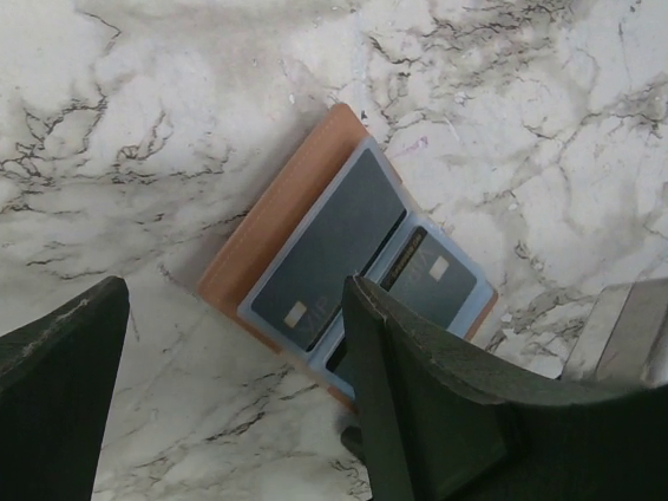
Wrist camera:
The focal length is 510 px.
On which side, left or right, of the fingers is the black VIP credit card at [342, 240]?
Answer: Right.
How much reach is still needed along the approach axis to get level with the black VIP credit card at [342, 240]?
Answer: About 64 millimeters.
